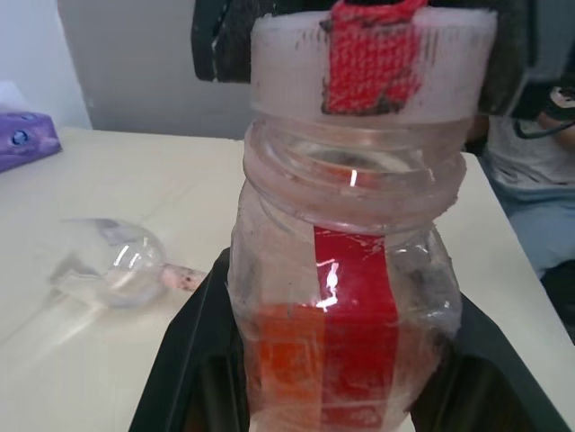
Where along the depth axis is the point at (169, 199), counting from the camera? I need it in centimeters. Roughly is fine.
44 cm
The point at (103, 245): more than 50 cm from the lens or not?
no
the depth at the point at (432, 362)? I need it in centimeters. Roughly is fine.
6 cm
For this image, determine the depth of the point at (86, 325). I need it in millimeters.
266 mm
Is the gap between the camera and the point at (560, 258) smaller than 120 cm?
yes
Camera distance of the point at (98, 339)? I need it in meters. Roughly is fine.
0.25 m
